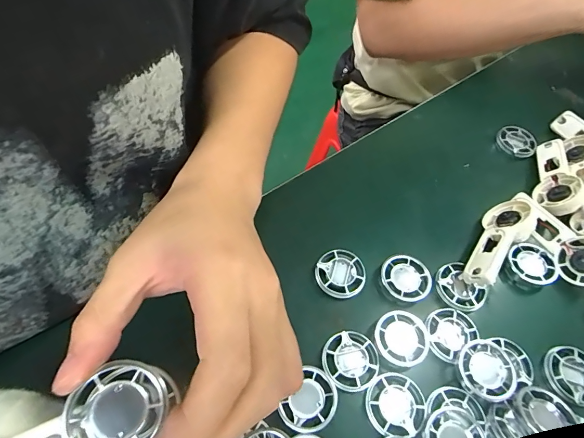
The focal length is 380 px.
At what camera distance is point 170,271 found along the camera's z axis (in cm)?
17.1

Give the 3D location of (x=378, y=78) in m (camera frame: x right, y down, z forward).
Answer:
(0.138, -0.224, 0.605)

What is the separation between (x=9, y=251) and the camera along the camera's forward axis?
0.663 ft

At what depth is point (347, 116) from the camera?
71.4 centimetres

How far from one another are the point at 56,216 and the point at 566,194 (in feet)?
1.326

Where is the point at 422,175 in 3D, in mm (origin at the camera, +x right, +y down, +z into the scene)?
(130, -44, 378)

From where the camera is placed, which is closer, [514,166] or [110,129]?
[110,129]

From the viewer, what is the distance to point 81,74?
0.556 ft

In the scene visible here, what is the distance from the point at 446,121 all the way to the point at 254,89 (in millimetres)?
236

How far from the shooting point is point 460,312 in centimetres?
29.1

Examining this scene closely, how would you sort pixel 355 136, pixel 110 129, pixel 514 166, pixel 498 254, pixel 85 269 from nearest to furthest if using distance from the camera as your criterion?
pixel 110 129, pixel 85 269, pixel 498 254, pixel 514 166, pixel 355 136

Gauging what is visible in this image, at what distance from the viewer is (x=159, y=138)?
0.221m

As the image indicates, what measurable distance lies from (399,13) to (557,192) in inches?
10.21

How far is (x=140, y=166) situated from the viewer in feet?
0.812

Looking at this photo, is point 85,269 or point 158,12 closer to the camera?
point 158,12

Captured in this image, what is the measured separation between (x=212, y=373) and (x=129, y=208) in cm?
15.9

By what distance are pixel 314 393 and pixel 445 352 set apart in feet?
0.329

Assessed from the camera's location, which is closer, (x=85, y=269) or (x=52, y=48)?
(x=52, y=48)

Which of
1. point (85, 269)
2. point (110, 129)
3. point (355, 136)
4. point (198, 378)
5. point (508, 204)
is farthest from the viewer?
point (355, 136)

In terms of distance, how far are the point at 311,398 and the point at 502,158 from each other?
0.316m

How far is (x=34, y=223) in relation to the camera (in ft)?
0.692

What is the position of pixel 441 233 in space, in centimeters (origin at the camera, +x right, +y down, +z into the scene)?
(13.2, 1.3, 33.5)

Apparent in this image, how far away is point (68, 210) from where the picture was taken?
22.6 cm
